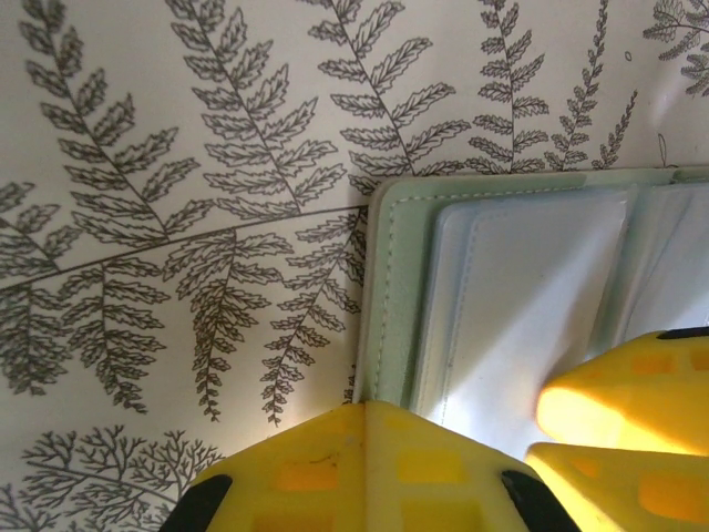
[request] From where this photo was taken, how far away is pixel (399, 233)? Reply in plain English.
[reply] The depth is 0.083 m.
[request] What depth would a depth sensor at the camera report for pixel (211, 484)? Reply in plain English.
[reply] Its depth is about 0.062 m.
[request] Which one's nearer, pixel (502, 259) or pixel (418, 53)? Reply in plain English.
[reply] It looks like pixel (418, 53) is nearer.
